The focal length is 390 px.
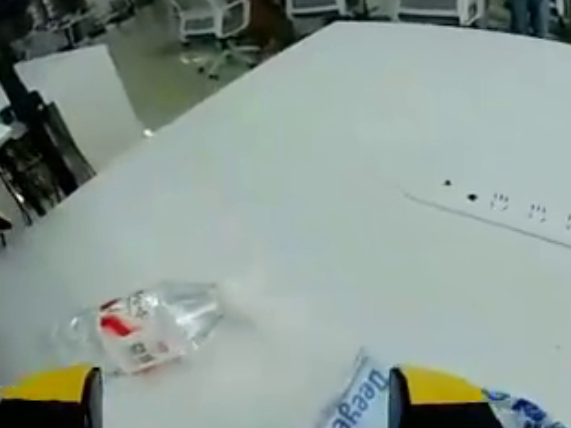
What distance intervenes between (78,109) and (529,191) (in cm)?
193.6

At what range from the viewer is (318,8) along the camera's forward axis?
2.540 m

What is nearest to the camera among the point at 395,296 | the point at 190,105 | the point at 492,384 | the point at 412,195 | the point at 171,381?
the point at 492,384

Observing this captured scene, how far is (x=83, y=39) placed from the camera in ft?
13.640

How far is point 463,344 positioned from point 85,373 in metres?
0.249

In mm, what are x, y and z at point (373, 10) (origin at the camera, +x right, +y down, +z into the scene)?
(801, -1723, 2941)

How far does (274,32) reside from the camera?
2.981 meters

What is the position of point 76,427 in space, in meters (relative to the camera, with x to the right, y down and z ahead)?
(-0.045, 0.049, 0.068)

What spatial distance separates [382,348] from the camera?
0.266 m

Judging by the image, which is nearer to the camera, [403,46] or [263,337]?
[263,337]

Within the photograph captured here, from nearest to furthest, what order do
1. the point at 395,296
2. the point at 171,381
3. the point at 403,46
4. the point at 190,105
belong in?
1. the point at 171,381
2. the point at 395,296
3. the point at 403,46
4. the point at 190,105

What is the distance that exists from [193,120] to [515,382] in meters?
0.597

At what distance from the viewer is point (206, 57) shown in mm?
3380

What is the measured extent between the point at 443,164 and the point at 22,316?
0.503 metres

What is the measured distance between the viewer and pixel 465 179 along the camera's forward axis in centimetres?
38.2

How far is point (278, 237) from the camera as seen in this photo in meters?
0.378

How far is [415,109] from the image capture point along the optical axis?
515 millimetres

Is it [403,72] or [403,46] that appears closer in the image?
[403,72]

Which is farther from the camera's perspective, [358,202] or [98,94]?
[98,94]

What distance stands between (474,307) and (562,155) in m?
0.250

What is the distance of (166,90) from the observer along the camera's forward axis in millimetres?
3018

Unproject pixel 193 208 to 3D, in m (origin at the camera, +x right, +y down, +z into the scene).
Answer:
(-0.107, -0.006, 0.444)

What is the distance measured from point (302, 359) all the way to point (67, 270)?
29.9 centimetres
